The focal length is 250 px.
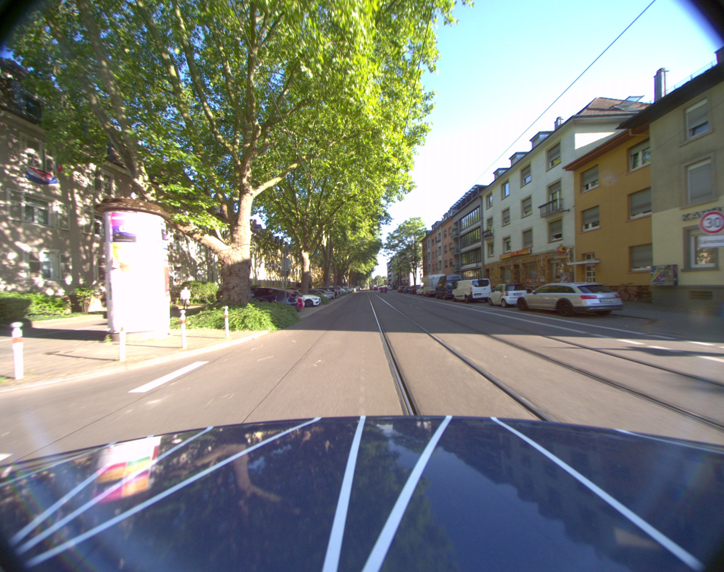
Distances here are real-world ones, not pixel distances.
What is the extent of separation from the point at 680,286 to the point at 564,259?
8.39 meters

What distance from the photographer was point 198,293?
73.3 feet

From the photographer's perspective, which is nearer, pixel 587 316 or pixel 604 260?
pixel 587 316

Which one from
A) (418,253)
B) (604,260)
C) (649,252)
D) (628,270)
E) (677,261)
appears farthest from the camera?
(418,253)

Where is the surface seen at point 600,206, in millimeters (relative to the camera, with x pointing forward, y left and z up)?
(16956, -15792, 5481)

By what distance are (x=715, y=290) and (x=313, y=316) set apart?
18.7 meters

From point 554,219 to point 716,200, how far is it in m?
10.6

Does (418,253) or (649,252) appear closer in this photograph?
(649,252)

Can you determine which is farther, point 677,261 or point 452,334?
point 677,261

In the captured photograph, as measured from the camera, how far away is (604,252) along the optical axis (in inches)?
661

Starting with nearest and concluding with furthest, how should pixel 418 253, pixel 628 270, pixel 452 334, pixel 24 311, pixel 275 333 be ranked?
pixel 452 334 < pixel 275 333 < pixel 24 311 < pixel 628 270 < pixel 418 253

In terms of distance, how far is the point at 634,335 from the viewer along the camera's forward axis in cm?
755

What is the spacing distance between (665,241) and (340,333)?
16763 mm

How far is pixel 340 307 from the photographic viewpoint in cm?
2117

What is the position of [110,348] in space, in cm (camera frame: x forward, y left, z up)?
(708, 703, -166)

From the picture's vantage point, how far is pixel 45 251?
1379 centimetres

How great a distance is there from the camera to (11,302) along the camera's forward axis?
1046cm

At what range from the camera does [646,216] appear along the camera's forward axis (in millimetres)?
14172

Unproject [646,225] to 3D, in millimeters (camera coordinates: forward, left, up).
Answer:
(14197, -15819, 3523)

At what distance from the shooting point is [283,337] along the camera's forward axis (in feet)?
28.5

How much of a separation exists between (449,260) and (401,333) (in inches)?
1645

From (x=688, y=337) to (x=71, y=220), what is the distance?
28084 mm

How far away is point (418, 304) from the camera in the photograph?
20.2 metres
